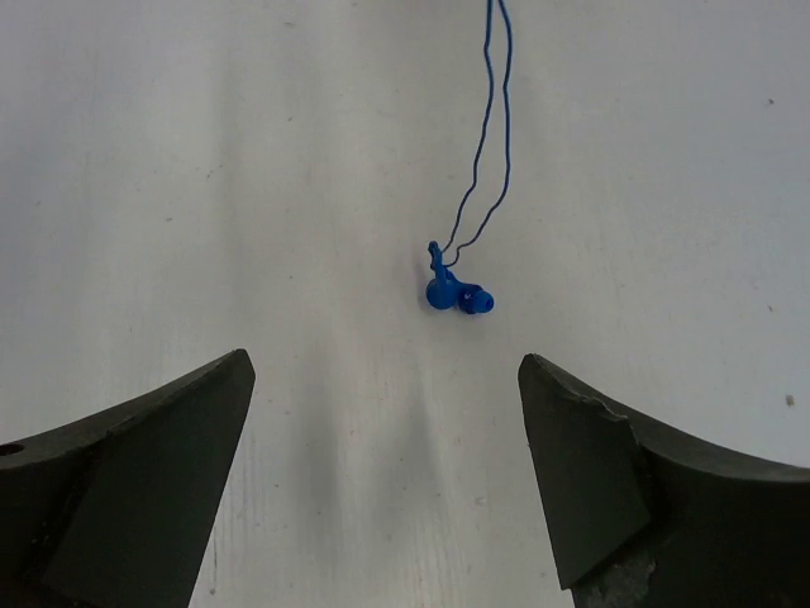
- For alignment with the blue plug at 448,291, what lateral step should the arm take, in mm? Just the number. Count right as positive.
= 29
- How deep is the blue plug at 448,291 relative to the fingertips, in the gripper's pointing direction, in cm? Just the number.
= 9.6
